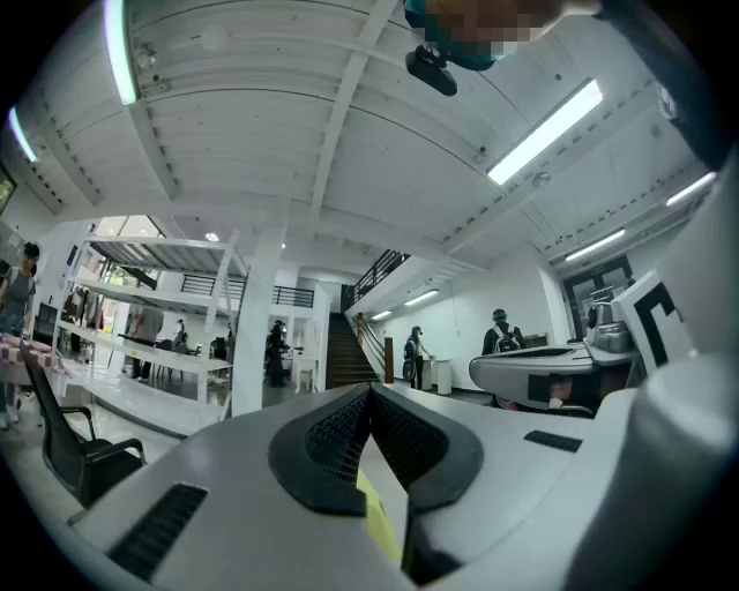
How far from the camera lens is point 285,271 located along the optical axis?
7.222 metres

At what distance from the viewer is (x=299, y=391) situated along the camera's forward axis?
335.5 centimetres

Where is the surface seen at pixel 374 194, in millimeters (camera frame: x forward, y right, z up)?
(1812, 77, 1181)

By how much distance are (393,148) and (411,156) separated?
19.3cm

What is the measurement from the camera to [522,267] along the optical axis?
7.838 ft

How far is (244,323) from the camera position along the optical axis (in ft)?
4.348

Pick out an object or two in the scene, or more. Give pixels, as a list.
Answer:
- staircase (346, 353)

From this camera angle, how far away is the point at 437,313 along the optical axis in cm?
409.9

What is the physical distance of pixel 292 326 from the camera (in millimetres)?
6523

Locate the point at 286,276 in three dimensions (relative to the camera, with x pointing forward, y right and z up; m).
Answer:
(7.201, -3.536, 0.953)

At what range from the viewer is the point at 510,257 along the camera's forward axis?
2.585 metres

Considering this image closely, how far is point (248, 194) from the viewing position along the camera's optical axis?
166.7 centimetres

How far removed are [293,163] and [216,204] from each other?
3.443 feet

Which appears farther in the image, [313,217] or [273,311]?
[273,311]

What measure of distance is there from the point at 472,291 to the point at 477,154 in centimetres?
266.5

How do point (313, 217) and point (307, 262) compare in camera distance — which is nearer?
point (313, 217)

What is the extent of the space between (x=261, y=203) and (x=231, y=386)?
1.928 meters

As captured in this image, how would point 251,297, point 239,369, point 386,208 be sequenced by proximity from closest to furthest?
1. point 239,369
2. point 251,297
3. point 386,208
